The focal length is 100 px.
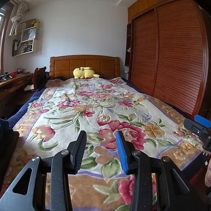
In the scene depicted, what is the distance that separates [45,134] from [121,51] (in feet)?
6.748

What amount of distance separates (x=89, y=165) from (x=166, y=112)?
0.700 metres

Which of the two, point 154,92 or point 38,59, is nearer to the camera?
point 154,92

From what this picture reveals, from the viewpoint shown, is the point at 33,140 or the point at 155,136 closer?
the point at 33,140

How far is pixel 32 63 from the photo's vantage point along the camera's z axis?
151.9cm

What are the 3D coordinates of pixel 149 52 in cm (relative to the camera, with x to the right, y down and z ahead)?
(61.3, -75.0, 117.4)

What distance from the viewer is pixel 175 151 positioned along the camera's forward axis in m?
0.367

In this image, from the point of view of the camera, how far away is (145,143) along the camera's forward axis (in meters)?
0.445

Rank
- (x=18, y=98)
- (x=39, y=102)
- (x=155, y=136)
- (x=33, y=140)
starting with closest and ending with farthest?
(x=33, y=140) → (x=155, y=136) → (x=39, y=102) → (x=18, y=98)

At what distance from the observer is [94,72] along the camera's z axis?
6.050ft

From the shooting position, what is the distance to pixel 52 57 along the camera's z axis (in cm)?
157.9

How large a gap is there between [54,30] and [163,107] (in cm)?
219.0

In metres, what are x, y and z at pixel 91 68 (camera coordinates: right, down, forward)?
(-0.247, -0.633, 1.653)

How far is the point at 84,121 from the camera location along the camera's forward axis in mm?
609

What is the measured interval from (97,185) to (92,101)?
71.9cm

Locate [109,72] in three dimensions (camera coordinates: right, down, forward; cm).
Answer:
(7.8, -65.1, 192.2)

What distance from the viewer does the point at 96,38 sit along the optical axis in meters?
1.681

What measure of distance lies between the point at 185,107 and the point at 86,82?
1.377 metres

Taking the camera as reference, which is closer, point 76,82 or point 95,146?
point 95,146

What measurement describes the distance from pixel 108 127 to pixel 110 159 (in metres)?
0.220

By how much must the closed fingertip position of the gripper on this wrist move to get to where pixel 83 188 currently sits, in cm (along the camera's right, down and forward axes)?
(-6.1, 21.4, 9.6)

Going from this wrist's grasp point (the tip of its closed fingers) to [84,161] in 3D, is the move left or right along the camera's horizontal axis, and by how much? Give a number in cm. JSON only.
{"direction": "left", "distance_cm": 7.4}

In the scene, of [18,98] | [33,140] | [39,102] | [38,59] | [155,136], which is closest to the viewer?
[33,140]

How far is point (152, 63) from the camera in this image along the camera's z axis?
3.771 feet

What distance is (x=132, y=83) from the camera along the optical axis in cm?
168.9

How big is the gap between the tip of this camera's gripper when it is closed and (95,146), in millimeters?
331

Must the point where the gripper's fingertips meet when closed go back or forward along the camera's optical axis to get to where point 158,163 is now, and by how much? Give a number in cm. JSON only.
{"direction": "back", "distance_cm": 6.0}
